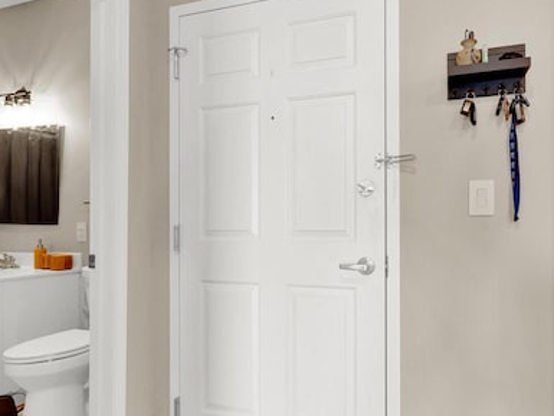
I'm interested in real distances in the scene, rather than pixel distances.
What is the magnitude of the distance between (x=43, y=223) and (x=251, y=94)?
1.93 m

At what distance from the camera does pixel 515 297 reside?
154cm

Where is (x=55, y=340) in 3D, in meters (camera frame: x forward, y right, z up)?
(2.47, -1.19, -0.72)

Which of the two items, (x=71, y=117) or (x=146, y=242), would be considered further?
(x=71, y=117)

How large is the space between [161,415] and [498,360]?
4.99ft

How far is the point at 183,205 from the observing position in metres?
2.11

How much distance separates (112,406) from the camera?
6.29 feet

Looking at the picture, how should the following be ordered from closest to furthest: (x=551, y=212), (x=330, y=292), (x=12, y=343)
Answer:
(x=551, y=212) → (x=330, y=292) → (x=12, y=343)

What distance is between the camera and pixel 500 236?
1579mm

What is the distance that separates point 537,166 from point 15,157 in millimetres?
3218

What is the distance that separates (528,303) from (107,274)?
1.67m

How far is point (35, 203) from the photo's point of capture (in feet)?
10.3

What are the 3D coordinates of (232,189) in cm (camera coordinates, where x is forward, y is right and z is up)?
(201, -19, 8)

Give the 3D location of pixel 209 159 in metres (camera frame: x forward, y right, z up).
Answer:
(2.06, -0.30, 0.22)

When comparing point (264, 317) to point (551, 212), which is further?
point (264, 317)

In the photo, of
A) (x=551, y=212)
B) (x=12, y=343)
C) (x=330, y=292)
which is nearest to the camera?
(x=551, y=212)

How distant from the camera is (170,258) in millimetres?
2121

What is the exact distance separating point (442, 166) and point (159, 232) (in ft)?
4.29

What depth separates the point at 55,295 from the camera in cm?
295

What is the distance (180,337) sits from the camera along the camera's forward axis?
2.08 meters

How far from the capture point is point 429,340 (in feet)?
5.41

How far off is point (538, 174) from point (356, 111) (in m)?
0.71

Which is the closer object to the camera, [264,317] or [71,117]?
[264,317]
